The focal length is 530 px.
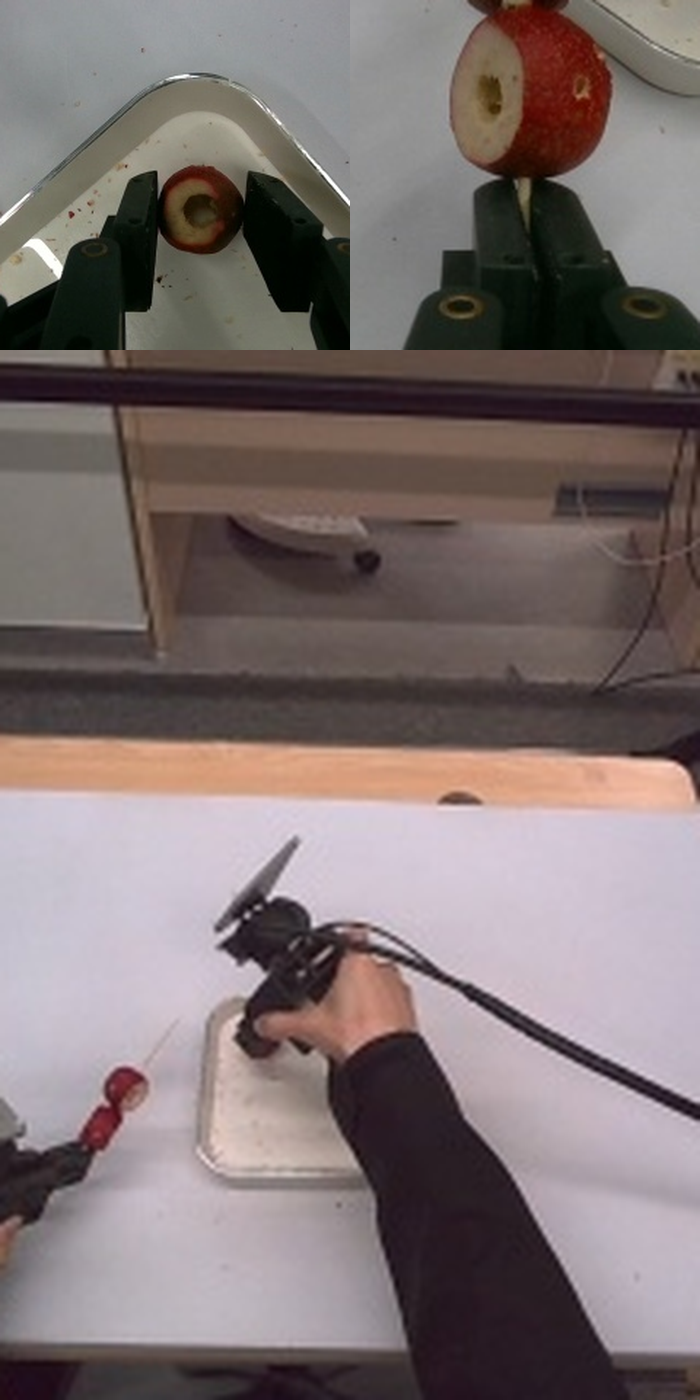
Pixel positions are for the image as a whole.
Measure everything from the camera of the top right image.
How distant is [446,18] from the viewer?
17.5 cm

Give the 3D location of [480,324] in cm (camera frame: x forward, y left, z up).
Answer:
(6.7, 0.6, -1.9)

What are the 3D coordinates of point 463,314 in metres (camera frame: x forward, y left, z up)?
(0.069, 0.008, -0.019)

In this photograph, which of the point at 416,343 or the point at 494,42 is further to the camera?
the point at 494,42

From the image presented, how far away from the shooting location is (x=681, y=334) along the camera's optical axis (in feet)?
0.214

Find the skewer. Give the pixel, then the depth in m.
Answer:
(524,195), 0.091 m

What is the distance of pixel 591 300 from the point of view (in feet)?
0.246

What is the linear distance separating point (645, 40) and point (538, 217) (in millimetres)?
88

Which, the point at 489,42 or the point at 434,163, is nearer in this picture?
the point at 489,42

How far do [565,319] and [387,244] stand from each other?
0.066 metres

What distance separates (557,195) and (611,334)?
1.21 inches

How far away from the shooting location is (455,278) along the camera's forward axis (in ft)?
0.274

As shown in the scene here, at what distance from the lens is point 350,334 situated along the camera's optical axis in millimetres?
113

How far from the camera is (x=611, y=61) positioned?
6.97 inches

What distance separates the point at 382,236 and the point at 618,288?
0.237 feet

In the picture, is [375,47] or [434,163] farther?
[375,47]

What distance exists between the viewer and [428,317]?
0.068 meters

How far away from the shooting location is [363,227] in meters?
0.128
